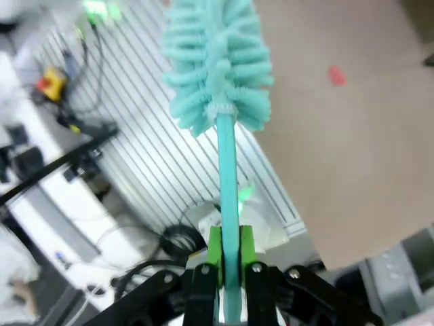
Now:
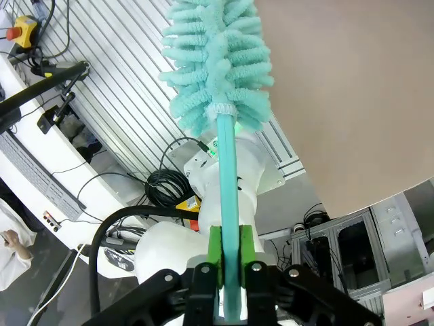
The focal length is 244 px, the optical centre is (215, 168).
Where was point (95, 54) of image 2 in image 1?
[124, 117]
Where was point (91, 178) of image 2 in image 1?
[112, 229]
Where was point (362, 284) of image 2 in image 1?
out of view
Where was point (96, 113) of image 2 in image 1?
[120, 170]
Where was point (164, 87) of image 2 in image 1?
[186, 154]
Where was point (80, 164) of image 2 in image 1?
[102, 216]
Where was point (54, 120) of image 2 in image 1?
[79, 171]
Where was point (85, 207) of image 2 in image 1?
[100, 253]
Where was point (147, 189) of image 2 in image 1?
[162, 242]
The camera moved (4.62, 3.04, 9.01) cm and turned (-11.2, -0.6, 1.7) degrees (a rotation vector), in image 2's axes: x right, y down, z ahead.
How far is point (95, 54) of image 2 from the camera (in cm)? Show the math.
Same point in image 1: (124, 117)
Lens distortion: too large to triangulate
Estimated depth ≈ 53.1 cm
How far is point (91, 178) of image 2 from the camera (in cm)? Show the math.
Same point in image 1: (112, 229)
Lens distortion: too large to triangulate
Estimated depth ≈ 63.7 cm
